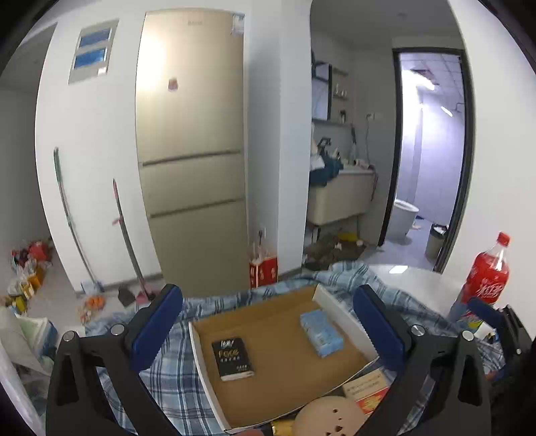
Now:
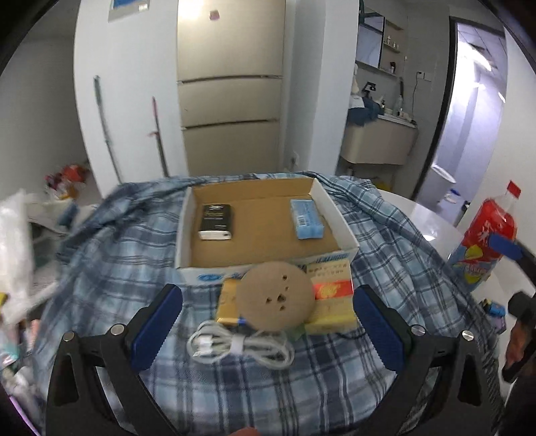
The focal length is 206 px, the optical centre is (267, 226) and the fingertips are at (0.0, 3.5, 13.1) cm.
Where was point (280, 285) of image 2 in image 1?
[333, 418]
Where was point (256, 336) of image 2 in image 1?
out of view
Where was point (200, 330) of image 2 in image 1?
out of view
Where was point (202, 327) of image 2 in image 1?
out of view
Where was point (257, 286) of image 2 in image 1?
[313, 425]
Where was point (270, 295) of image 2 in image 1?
[328, 429]
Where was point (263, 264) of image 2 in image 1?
[310, 404]
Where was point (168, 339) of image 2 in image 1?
out of view
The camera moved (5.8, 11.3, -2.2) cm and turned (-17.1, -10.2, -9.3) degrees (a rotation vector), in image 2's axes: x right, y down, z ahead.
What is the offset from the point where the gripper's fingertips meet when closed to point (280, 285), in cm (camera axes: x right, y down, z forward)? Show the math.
Same point in image 1: (333, 418)
Lens distortion: too large to triangulate
Estimated depth: about 21.2 cm
Right of the camera: about 1.3 cm
Down from the camera: about 6.3 cm
Offset = (right, down, depth) - fingertips = (1.3, 6.3, 21.2) - (0.0, 3.5, 13.1) = (1.3, 2.8, 8.1) cm
Would closing now pinch that exact spot? no
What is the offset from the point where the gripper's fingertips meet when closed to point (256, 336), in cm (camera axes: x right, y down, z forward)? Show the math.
Same point in image 1: out of view, so can't triangulate
Estimated depth: about 19.6 cm
Right of the camera: about -1.2 cm
Down from the camera: about 11.7 cm
Offset = (right, down, depth) - fingertips = (-1.2, 11.7, 19.6) - (0.0, 3.5, 13.1) = (-1.2, 8.2, 6.5) cm
Would closing now pinch that exact spot? no
